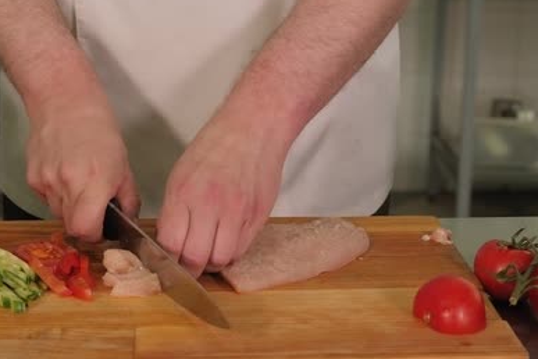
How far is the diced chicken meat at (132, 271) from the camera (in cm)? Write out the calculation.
Edge pixels: (102, 279), (158, 279)
True size: about 6.2 cm
Apparent size = 158 - 102 = 56 px
Focal length: about 1140 px
Depth = focal length * true size / apparent size = 1140 * 6.2 / 56 = 126.2 cm
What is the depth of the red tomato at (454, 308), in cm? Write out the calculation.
Edge pixels: (412, 305), (486, 306)
True size: about 7.3 cm
Apparent size = sqrt((486 - 412)^2 + (306 - 305)^2) = 74 px
Depth = focal length * true size / apparent size = 1140 * 7.3 / 74 = 112.5 cm
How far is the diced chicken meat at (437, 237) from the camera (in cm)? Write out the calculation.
Edge pixels: (420, 236), (453, 242)
True size: about 3.9 cm
Apparent size = sqrt((453 - 420)^2 + (242 - 236)^2) = 34 px
Depth = focal length * true size / apparent size = 1140 * 3.9 / 34 = 130.8 cm
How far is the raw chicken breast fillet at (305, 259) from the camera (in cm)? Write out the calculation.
Edge pixels: (220, 271), (369, 238)
True size: about 17.2 cm
Apparent size = sqrt((369 - 220)^2 + (271 - 238)^2) = 153 px
Depth = focal length * true size / apparent size = 1140 * 17.2 / 153 = 128.2 cm
